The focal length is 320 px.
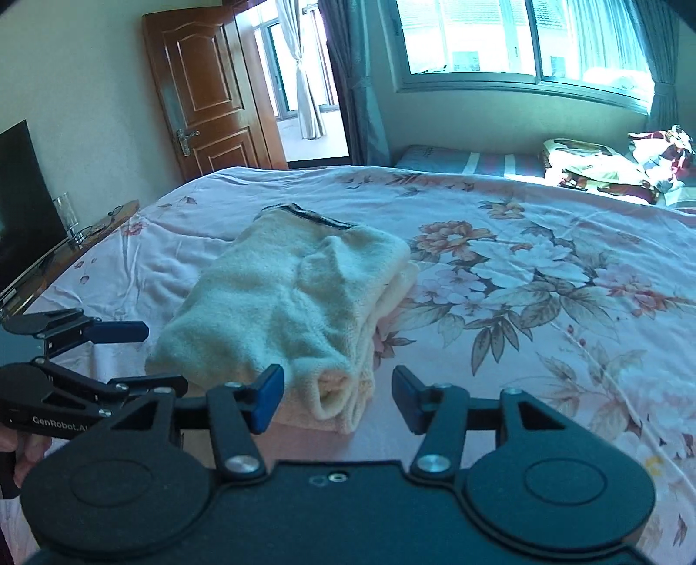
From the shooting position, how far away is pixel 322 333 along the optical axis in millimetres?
248

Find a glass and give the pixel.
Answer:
(65, 217)

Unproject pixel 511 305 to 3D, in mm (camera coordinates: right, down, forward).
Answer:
(172, 10, 293)

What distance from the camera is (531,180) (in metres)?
1.218

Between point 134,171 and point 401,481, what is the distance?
225.9 centimetres

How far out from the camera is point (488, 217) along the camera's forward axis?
0.434m

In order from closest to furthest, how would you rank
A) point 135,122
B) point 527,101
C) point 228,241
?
point 228,241 < point 527,101 < point 135,122

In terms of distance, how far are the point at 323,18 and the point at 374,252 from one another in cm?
197.9

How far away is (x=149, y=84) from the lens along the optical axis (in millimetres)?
1528

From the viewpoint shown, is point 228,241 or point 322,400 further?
point 228,241

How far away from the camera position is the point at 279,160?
2.564 metres

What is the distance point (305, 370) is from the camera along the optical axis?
0.701 ft

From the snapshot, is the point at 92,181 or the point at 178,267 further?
the point at 92,181

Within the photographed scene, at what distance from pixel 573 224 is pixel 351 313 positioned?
14.77 inches

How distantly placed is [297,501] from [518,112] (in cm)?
205.8

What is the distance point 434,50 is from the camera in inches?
61.30

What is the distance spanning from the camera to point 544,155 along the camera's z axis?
52.70 inches

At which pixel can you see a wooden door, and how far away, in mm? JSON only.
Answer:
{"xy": [209, 95], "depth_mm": 1846}

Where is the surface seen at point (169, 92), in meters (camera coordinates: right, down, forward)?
(-1.131, -1.348, 1.611)
